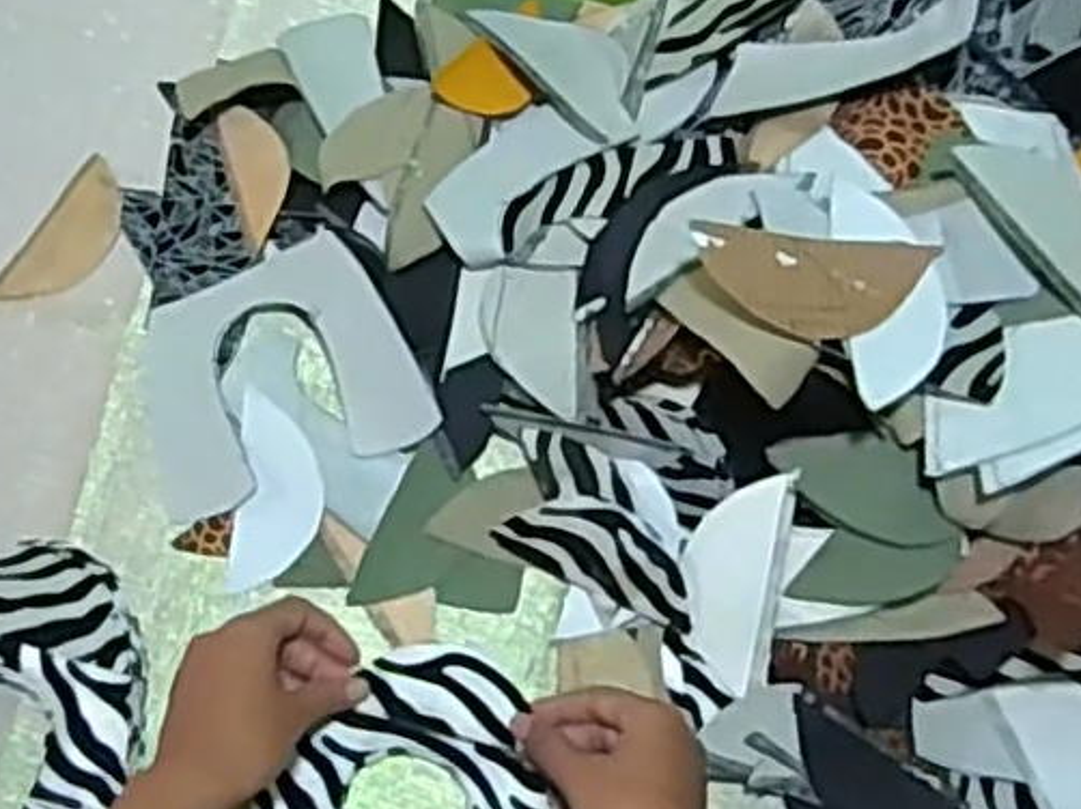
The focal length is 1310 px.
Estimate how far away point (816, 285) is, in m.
0.59
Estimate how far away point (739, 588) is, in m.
0.65
